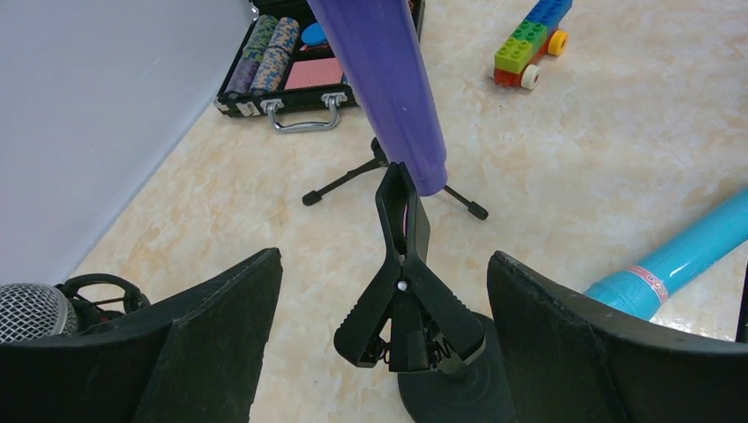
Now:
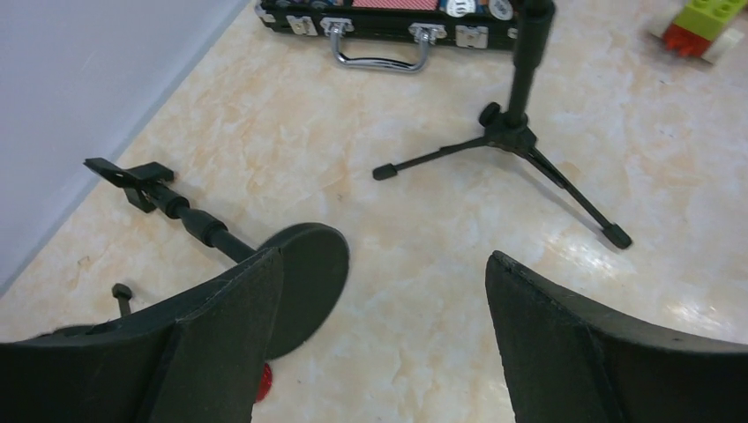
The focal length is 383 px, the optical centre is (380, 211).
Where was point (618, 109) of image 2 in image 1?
[473, 128]
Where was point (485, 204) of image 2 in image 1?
hidden
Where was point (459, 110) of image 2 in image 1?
[364, 148]
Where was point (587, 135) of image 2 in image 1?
[454, 148]
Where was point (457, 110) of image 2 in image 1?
[363, 148]
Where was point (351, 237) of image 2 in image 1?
[290, 249]
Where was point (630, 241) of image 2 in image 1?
[487, 214]
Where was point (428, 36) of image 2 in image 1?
[334, 101]
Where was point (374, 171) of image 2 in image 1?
[303, 198]
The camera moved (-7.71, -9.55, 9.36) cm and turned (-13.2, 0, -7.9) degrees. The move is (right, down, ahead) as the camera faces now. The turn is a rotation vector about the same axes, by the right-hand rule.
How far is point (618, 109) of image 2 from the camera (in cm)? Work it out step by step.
Match in image 1: (473, 128)
Lens distortion: small
Corrected for the turn = (473, 128) rotated by (13.2, 0, 7.9) degrees = (498, 44)
Parallax in x = 498 - 618 = -120 px
Pixels from centre = 498 - 380 = 118 px
Depth = (focal length * move right - pixels from centre * move ahead) / parallax = (383 * (-7.71) - 118 * 9.36) / (-120) = (-2952.93 - 1104.48) / (-120) = -4057.41 / (-120) = 33.8 cm
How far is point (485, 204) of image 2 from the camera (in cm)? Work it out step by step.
Match in image 1: hidden, so can't triangulate
Estimated depth: about 33.1 cm
